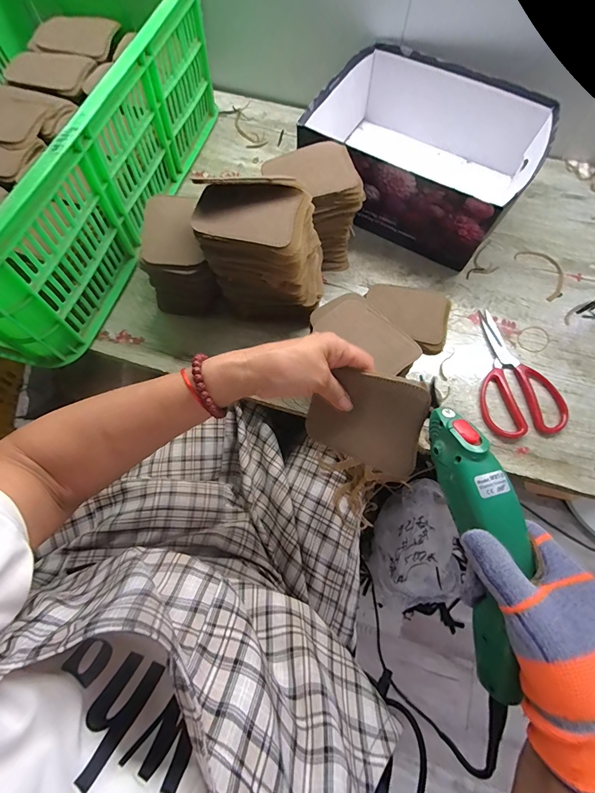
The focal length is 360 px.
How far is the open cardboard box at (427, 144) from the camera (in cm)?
57.2
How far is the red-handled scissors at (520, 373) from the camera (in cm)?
48.8
